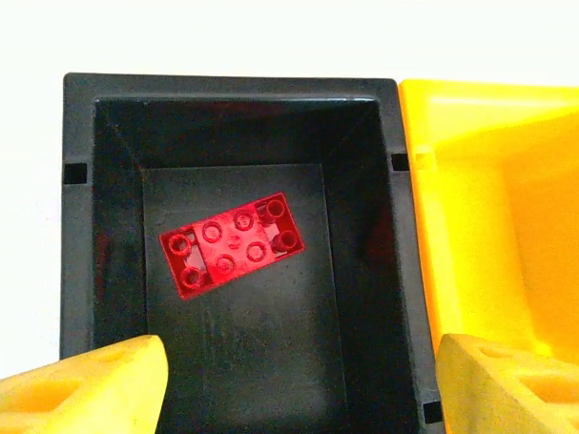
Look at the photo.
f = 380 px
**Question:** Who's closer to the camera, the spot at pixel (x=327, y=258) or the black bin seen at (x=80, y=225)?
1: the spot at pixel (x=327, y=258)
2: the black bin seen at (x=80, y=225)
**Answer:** 2: the black bin seen at (x=80, y=225)

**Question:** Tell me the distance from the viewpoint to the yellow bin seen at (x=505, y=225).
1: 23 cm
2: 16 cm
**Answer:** 1: 23 cm

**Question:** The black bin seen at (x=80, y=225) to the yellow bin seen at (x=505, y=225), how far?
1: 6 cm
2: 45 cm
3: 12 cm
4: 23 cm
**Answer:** 4: 23 cm

